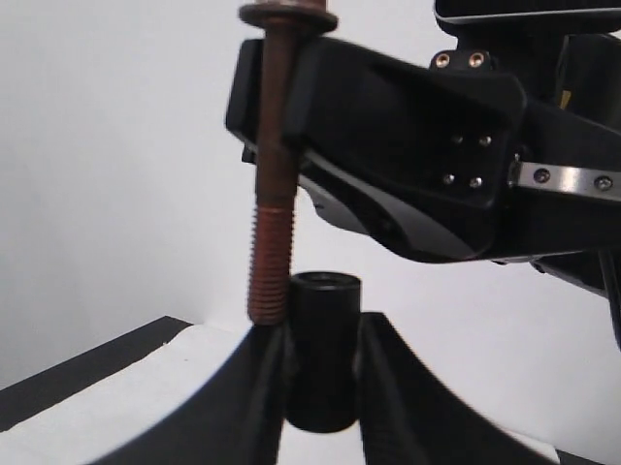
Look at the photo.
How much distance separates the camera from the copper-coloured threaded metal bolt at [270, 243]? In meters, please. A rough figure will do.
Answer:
~0.10 m
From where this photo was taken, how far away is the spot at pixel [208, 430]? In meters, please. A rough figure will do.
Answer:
~0.07 m
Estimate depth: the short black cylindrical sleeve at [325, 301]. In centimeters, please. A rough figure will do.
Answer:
~10 cm
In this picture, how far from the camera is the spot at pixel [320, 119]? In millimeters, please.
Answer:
~94 mm
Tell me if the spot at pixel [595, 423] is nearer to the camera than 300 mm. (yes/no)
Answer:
no
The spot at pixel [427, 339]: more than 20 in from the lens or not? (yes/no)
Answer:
yes
